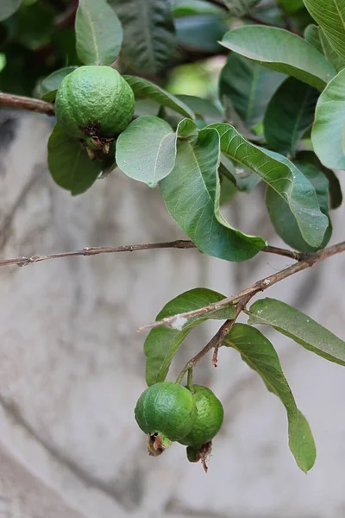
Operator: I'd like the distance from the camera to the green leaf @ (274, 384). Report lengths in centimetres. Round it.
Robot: 57 cm
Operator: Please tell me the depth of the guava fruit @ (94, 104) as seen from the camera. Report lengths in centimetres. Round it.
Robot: 55 cm
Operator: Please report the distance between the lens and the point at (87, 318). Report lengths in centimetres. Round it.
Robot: 74 cm
